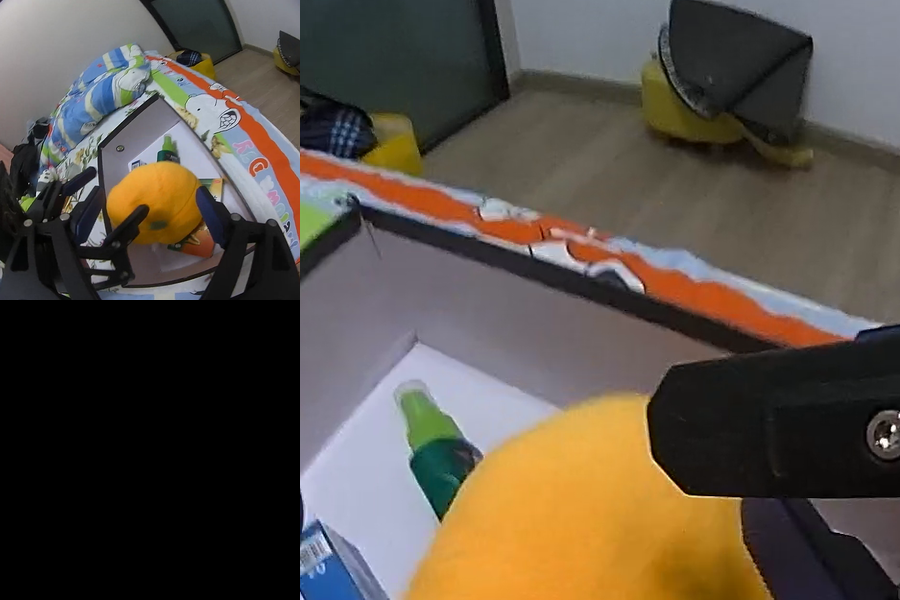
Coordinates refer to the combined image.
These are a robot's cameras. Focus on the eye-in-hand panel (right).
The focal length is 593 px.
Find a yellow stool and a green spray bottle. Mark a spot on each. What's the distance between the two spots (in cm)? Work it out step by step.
Yellow stool: at (682, 118), depth ≈ 143.6 cm
Green spray bottle: at (432, 450), depth ≈ 26.5 cm
Difference in the image plane ≈ 71.5 cm
Depth difference = 143.6 − 26.5 = 117.1 cm
Straight-line distance = √(difference in the image plane² + depth difference²) = √(71.5² + 117.1²) = 137.2 cm
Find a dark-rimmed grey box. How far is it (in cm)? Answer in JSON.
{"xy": [375, 324], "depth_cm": 33.8}
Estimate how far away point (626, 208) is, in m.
1.392
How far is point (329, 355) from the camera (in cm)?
31.5
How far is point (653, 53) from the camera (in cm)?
149.5
